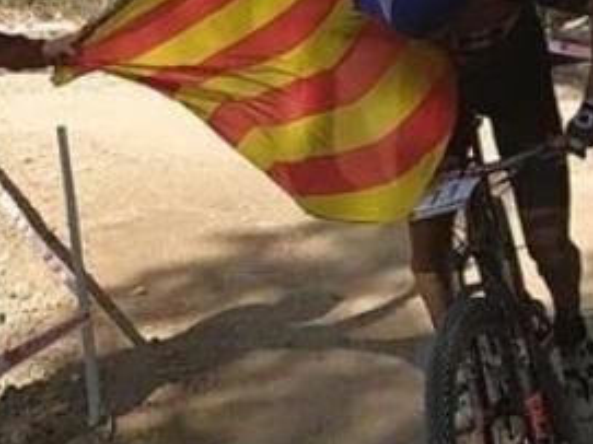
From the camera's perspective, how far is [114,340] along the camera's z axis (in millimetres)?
5875

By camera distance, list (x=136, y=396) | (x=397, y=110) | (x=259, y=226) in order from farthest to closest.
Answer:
(x=259, y=226), (x=136, y=396), (x=397, y=110)

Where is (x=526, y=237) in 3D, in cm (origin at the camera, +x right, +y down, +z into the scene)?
(67, 4, 445)

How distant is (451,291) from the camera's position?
4.48 metres

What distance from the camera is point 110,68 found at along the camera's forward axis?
188 inches

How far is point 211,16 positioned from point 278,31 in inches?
10.4

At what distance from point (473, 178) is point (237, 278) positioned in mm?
2770

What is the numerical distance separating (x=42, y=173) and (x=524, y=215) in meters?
4.36

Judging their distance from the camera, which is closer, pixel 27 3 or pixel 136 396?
pixel 136 396

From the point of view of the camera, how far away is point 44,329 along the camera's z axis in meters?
6.01

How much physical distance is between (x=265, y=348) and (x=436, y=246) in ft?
4.97

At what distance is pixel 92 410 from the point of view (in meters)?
5.20

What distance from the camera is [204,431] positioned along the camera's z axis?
5.15 metres

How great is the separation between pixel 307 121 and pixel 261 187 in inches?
132

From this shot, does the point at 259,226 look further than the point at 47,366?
Yes

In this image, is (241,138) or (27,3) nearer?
(241,138)

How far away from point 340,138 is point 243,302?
6.66 ft

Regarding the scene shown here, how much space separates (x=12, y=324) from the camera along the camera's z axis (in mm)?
6143

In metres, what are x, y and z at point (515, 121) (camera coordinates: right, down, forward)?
(0.61, -0.28, 4.25)

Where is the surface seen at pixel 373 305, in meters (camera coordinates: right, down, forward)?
(0.31, 0.34, 6.21)

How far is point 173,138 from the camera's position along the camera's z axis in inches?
351

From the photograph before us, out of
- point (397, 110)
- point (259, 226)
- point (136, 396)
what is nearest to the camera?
point (397, 110)

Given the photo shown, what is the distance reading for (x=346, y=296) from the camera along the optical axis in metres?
6.35
